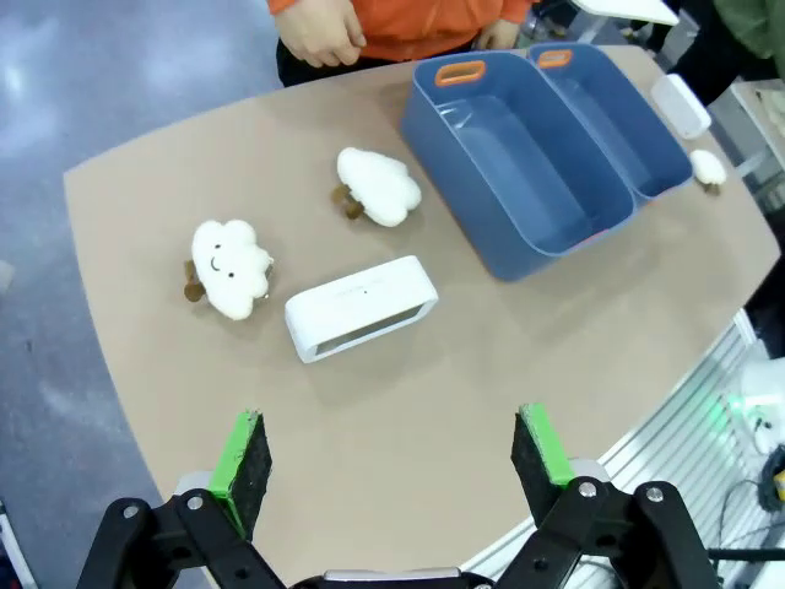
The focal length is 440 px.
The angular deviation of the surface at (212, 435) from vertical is 90°.
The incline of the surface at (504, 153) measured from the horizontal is 1°.
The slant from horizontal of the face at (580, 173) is 86°.
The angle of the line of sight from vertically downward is 24°.
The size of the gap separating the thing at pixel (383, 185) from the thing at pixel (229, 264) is 112 mm.
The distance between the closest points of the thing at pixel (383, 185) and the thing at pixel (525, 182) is 31 mm.
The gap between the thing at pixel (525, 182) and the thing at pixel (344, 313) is 97 mm.
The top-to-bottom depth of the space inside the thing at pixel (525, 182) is 86 mm.
